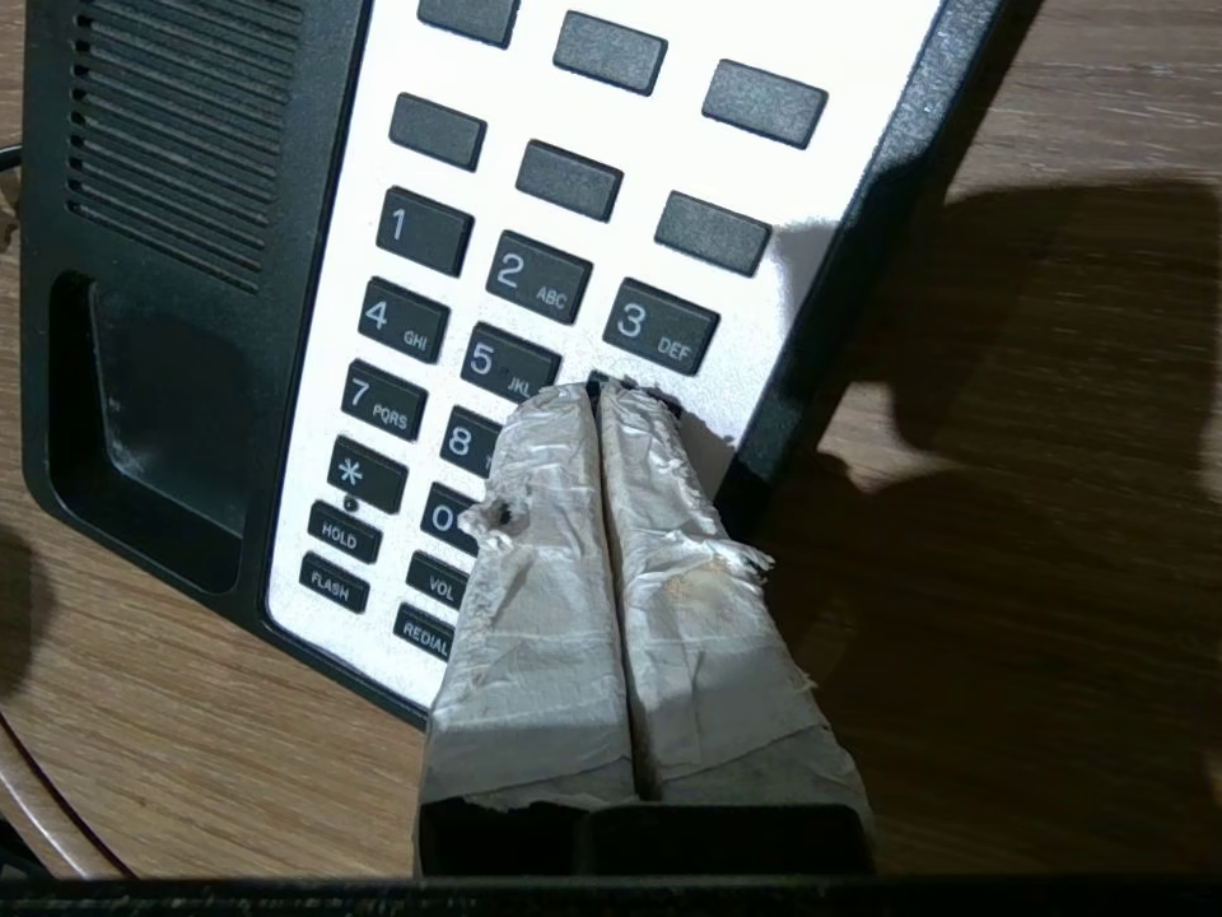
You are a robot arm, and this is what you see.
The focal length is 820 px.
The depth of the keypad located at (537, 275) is 5 in.
